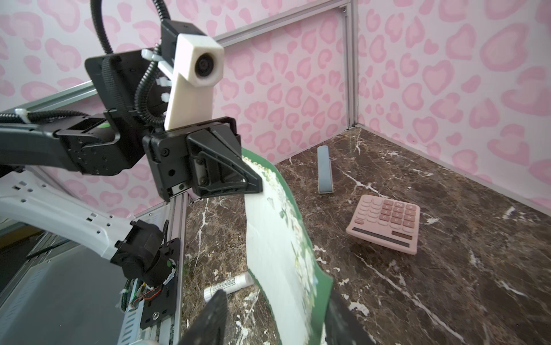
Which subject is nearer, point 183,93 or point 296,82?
point 183,93

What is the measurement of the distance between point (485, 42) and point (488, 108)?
4.80 inches

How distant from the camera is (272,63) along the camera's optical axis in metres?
0.638

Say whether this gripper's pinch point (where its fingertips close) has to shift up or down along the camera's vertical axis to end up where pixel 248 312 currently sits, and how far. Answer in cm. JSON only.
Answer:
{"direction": "down", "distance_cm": 19.6}

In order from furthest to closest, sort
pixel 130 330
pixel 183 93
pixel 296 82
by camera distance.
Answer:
pixel 296 82 → pixel 130 330 → pixel 183 93

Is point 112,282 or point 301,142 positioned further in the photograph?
point 301,142

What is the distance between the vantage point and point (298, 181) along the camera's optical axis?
609mm

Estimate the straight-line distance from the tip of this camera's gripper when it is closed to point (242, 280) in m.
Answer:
0.339

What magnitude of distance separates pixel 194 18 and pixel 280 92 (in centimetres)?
31.5

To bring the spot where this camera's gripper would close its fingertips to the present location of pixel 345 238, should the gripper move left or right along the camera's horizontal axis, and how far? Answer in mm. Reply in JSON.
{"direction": "right", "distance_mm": 157}

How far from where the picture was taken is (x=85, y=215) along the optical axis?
35.2 cm

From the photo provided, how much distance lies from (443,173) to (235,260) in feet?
1.806

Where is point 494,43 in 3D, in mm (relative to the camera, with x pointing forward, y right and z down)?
(365, 417, -229)

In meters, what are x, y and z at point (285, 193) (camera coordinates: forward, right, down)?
(0.131, 0.008, 0.013)

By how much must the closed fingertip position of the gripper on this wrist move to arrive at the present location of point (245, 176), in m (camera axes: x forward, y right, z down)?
(0.074, -0.024, -0.048)

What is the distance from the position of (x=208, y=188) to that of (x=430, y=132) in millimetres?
621

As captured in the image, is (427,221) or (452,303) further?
(427,221)

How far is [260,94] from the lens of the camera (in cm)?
67.0

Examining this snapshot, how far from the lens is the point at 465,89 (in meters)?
0.431

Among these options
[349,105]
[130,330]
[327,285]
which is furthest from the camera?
[349,105]

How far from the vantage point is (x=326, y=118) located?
796mm

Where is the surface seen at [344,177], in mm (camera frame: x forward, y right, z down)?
(568, 207, 12)

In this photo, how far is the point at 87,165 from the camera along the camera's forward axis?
0.243 meters

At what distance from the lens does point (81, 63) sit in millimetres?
489

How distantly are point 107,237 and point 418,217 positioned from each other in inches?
23.90

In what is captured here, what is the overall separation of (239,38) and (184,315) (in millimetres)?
648

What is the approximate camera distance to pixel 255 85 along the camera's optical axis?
0.652 meters
